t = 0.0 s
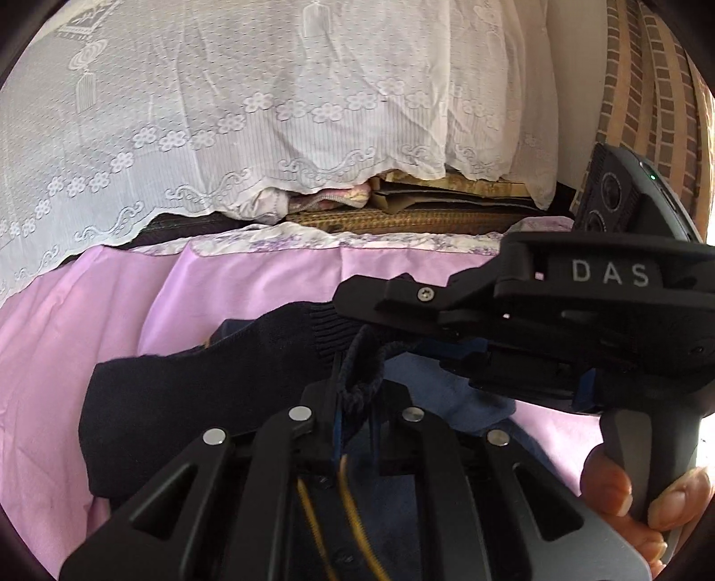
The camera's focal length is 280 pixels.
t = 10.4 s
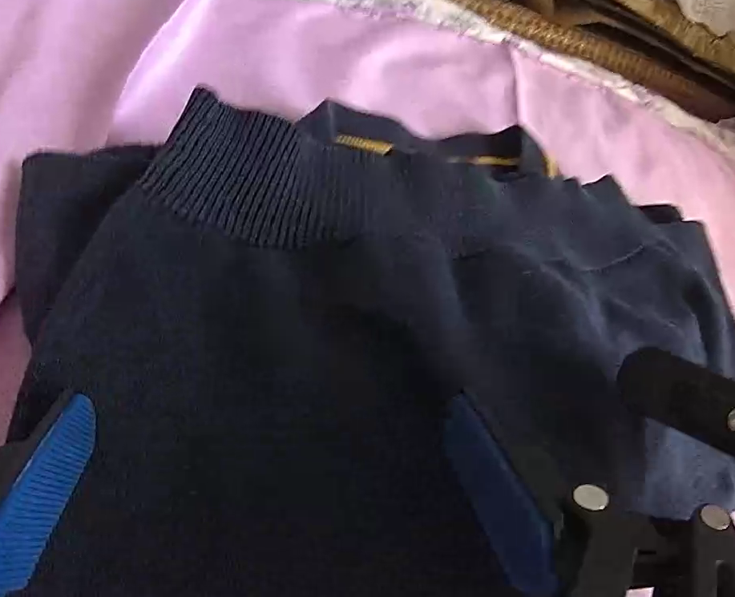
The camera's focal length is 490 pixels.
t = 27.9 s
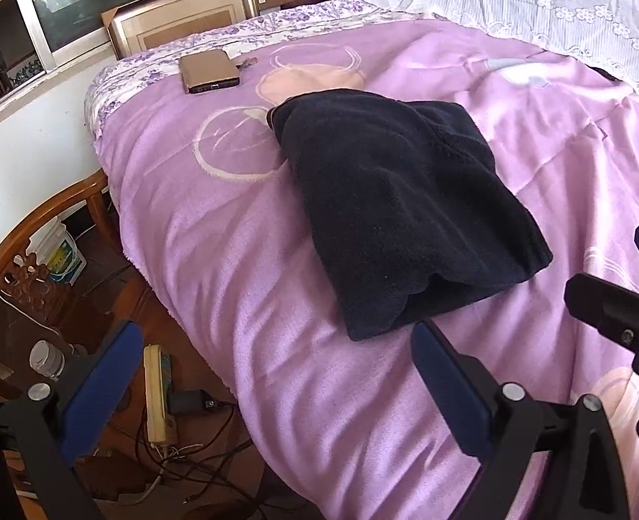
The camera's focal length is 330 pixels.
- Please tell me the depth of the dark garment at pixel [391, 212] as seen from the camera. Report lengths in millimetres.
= 177
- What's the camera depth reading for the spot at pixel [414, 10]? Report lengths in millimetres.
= 656
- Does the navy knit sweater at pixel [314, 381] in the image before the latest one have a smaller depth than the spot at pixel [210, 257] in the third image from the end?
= yes
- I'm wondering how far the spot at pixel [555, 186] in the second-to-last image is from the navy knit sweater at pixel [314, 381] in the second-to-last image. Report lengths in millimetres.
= 176
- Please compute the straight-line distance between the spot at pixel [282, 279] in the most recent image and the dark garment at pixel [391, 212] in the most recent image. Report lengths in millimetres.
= 88
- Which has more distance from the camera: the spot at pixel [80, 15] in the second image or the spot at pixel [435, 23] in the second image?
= spot at pixel [435, 23] in the second image
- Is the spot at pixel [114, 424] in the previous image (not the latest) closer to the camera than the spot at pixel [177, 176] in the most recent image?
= yes
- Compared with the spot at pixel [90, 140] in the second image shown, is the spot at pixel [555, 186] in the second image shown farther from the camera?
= yes
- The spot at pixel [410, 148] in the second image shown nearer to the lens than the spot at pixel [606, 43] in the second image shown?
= yes
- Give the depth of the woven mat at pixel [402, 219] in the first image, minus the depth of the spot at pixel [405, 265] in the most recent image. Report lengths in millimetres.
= 366
